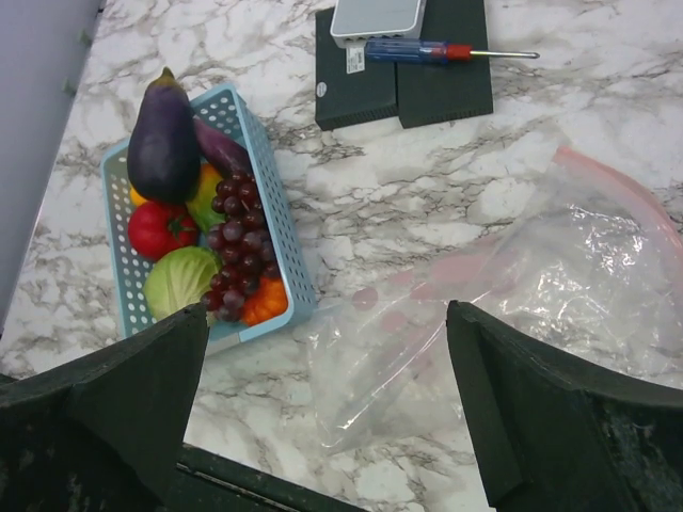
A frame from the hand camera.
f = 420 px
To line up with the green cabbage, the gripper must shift left.
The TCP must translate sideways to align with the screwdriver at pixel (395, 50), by 6 centimetres to the right.
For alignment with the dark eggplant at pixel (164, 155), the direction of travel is left.
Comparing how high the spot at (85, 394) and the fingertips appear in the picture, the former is lower.
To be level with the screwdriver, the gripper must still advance 40 centimetres.
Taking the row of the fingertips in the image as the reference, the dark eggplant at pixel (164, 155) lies above it.
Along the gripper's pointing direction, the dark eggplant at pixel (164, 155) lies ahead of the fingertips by 29 centimetres.
